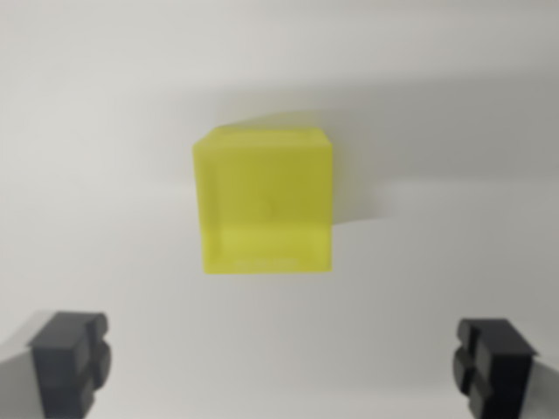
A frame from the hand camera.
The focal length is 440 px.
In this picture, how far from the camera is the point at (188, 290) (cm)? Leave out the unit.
24.4
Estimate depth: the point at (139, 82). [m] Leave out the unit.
0.213
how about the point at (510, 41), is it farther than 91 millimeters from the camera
Yes.
